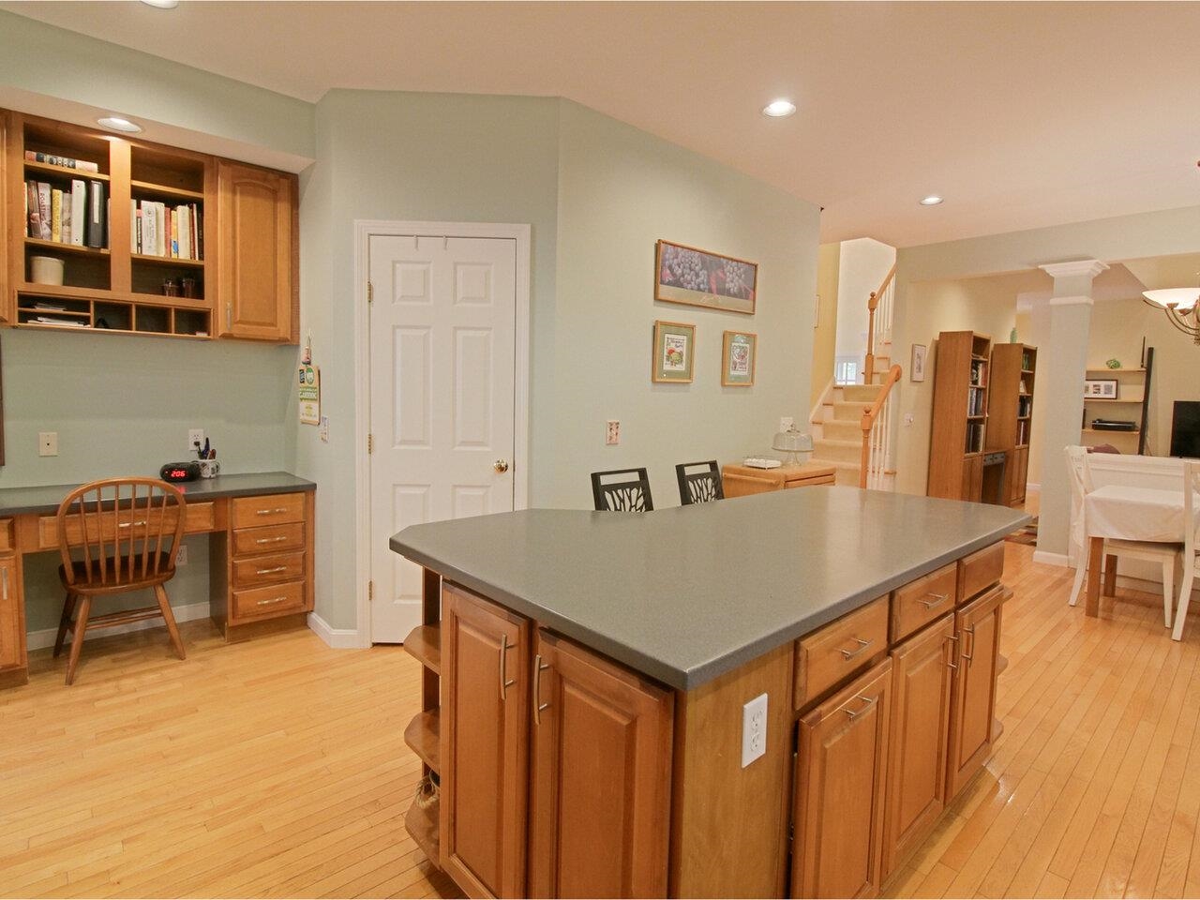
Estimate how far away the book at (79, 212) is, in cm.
294.1
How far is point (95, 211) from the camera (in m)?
2.98
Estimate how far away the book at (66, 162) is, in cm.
289.6
